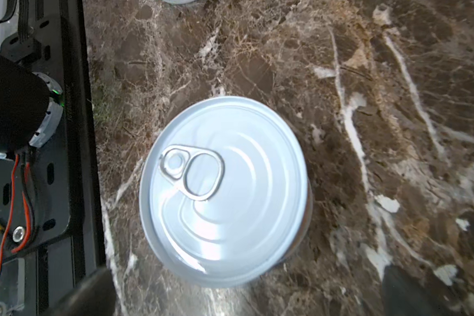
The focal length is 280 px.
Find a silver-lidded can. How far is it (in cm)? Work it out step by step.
Position in the image: (226, 196)
Opposite edges: (203, 100), (242, 283)
Span in the image = sqrt((242 - 203)**2 + (283 - 100)**2) = 187 px
True span ~ 7.6 cm
Depth = focal length * true span / span in the image = 280 * 7.6 / 187 = 11.4 cm
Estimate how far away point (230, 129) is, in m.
0.13
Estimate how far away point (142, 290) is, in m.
0.17
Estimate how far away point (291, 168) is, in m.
0.11
